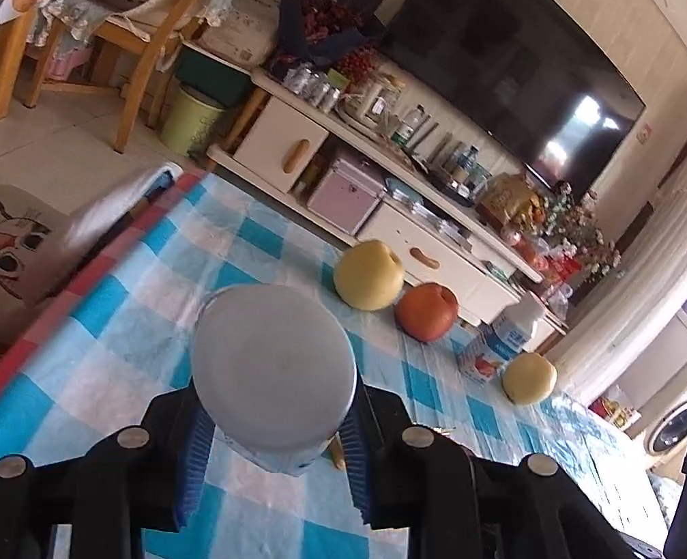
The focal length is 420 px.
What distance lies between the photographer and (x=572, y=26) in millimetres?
1394

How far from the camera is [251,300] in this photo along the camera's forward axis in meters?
0.089

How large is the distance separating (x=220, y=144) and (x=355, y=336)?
4.191 ft

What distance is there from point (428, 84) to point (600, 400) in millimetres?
1947

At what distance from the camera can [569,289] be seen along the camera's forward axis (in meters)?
1.754

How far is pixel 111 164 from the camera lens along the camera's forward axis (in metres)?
1.176

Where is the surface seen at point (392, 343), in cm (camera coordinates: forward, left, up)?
(48.1, -5.8, -7.4)

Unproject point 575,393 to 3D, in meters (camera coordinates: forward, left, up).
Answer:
(1.829, -1.189, -0.579)

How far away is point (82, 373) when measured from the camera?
20.9cm

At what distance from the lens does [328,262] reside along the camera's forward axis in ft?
1.752

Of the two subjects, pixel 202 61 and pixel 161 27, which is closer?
pixel 161 27

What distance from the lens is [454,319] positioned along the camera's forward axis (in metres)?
0.517

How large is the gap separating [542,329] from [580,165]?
0.797 metres

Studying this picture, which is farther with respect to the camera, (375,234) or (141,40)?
(375,234)

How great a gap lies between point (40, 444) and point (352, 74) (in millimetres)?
1620

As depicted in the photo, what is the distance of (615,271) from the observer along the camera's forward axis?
1.793 meters

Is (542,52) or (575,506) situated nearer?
(575,506)
